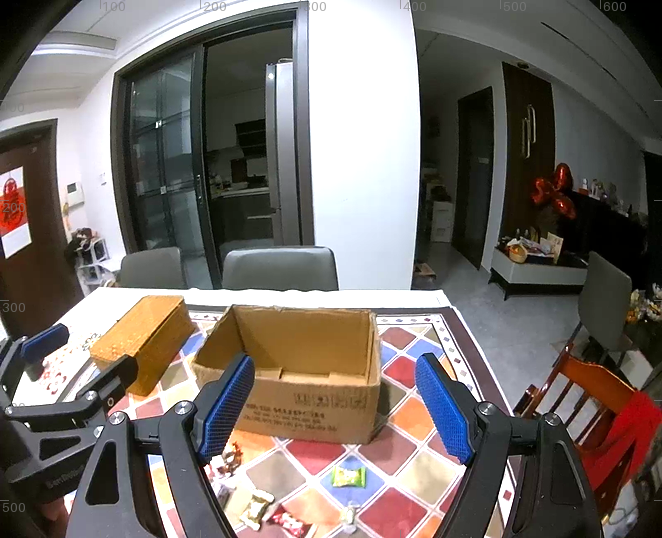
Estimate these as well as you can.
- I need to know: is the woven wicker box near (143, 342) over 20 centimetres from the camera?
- Yes
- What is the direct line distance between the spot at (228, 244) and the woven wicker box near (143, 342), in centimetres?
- 327.4 centimetres
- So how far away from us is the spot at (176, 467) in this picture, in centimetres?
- 4.7 centimetres
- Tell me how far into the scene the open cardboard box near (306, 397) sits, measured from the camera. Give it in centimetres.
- 26.5 centimetres
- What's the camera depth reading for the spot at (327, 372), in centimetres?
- 44.2 centimetres
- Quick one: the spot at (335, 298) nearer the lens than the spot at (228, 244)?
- Yes
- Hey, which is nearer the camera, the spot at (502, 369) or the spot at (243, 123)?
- The spot at (502, 369)
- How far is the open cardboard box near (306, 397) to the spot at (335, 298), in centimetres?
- 45.5 centimetres
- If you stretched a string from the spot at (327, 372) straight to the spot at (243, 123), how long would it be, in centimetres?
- 363.8 centimetres
